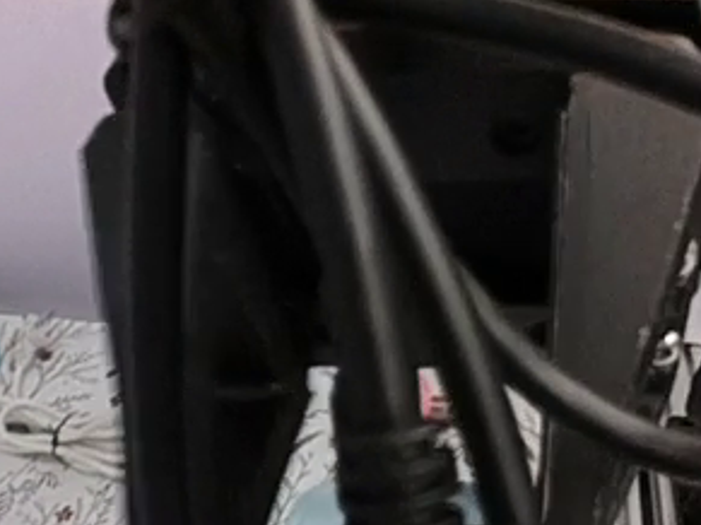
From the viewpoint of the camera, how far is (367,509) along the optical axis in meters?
0.061

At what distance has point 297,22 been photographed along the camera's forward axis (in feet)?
0.209

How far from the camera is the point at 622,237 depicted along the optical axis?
93 millimetres

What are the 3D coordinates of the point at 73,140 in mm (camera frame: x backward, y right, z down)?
(-740, -259, -118)

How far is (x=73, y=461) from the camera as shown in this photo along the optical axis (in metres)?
0.591

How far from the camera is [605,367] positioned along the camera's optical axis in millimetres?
88

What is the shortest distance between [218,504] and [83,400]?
0.603m

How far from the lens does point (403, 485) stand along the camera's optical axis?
6.1 centimetres

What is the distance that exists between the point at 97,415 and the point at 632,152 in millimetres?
608

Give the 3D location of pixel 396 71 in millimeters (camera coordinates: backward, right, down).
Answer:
(-108, 6, -26)

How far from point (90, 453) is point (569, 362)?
57.2 centimetres

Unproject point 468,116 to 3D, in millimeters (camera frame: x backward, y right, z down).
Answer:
(-111, 16, -20)

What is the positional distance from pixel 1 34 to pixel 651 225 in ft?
2.417

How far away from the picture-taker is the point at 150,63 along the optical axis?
65 mm

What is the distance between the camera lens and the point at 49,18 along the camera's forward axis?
2.245 ft

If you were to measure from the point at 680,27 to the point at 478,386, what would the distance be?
8.0 centimetres

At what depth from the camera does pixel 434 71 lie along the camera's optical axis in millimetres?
107
